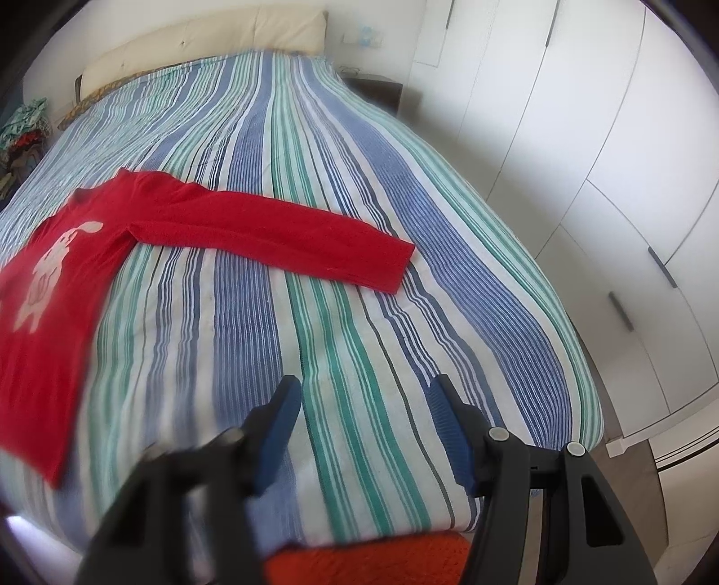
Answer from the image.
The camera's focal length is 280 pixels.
Question: How far into the scene is pixel <304, 204>, counting from the camera? Tell me briefly.
Answer: Maybe 298 mm.

Question: Please estimate how far pixel <304, 204> lies from pixel <376, 330>. Tell me briefly.
Answer: 180 mm

Question: If you stretched a string from pixel <521, 136> straight to pixel <344, 415>, how long would it be? Tell me briefly.
Answer: 1129 mm or so.

Question: Of pixel <521, 136> and pixel <376, 330>, is the latter farther from the camera?
Answer: no

Question: Say the depth of pixel <187, 340>. Answer in a sentence.
Answer: It's roughly 188 mm from the lens.

